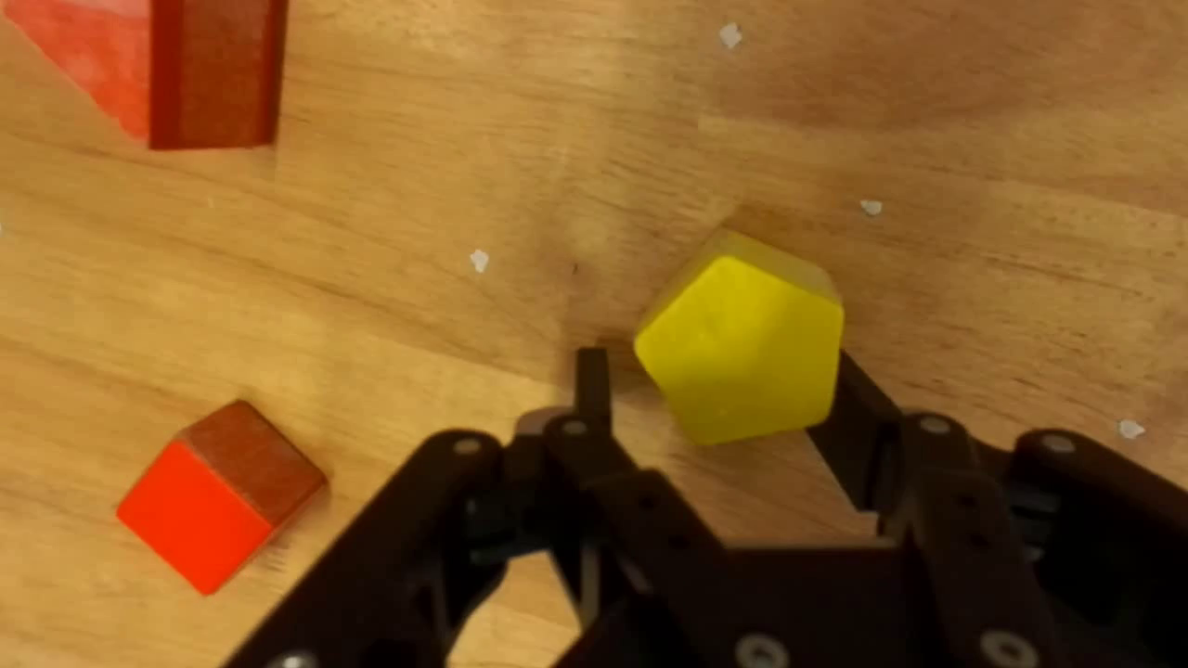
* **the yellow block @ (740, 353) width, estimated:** 4cm
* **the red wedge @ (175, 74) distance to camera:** 14cm
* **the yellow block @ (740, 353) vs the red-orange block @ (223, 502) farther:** The red-orange block
